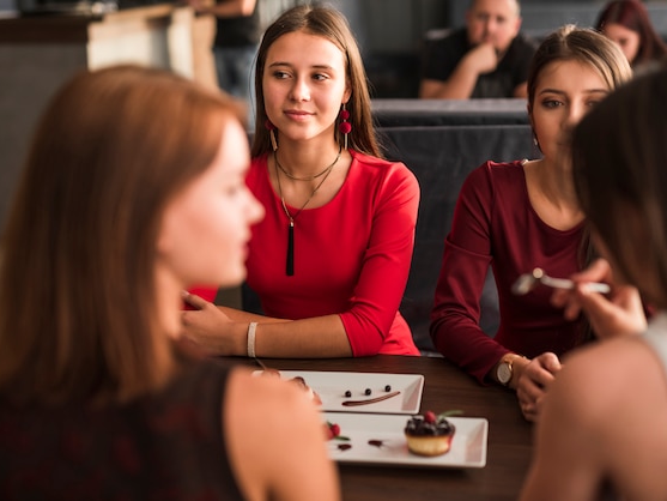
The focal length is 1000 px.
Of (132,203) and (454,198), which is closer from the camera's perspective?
(132,203)

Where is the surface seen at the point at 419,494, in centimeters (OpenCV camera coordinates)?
(11, 32, 133)

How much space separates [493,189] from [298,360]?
561 millimetres

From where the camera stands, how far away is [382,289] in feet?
6.68

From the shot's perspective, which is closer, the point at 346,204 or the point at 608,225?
the point at 608,225

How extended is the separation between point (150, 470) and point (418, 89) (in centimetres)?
572

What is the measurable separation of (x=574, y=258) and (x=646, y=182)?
109cm

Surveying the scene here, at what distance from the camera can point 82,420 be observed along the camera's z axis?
93cm

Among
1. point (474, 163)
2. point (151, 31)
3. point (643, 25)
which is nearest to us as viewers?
point (474, 163)

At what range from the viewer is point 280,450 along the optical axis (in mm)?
936

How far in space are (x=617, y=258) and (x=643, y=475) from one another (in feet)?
0.74

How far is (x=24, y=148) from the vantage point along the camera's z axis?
5421 millimetres

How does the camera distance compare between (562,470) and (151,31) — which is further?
(151,31)

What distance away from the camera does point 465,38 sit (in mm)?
4703

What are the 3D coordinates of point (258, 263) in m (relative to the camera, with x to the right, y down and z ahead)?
(-0.17, 0.03, 2.21)

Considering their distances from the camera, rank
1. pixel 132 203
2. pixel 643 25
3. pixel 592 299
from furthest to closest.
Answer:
pixel 643 25
pixel 592 299
pixel 132 203

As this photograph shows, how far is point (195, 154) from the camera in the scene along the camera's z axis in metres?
0.94

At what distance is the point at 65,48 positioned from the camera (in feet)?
17.2

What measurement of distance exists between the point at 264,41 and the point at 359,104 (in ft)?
0.87

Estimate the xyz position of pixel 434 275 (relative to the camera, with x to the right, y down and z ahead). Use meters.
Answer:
(0.29, 0.07, 2.89)

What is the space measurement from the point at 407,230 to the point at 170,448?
1.27m

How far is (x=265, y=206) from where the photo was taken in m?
2.24

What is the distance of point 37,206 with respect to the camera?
94cm
